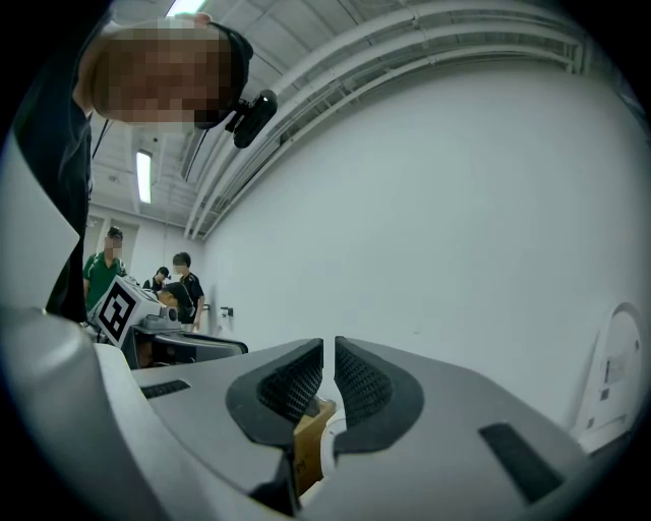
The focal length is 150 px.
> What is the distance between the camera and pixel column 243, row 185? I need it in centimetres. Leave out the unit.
181.2
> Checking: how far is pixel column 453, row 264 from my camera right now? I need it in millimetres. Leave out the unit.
475
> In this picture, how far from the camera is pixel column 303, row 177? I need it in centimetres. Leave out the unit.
113.6
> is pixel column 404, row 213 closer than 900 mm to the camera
Yes.
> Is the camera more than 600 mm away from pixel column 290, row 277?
Yes.
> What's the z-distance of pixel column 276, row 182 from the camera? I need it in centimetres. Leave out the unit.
140.6
